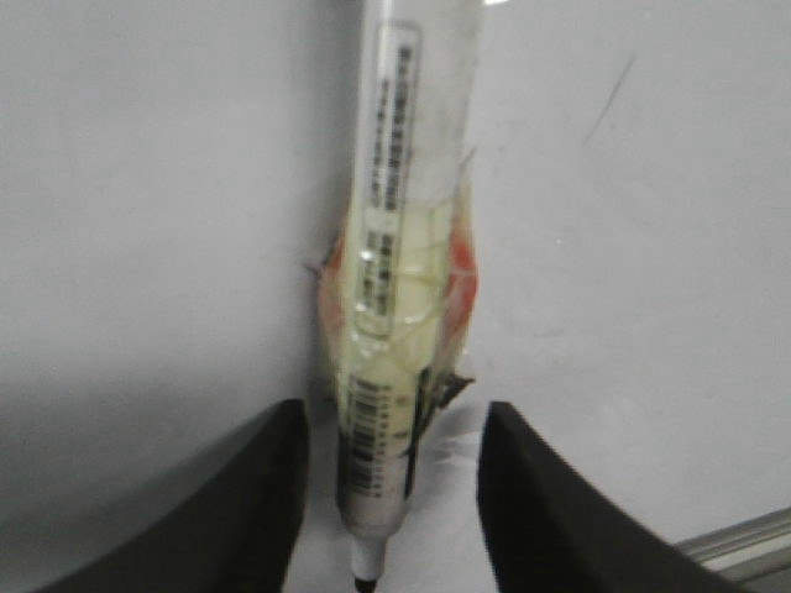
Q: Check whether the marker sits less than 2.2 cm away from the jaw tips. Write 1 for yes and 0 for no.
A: 0
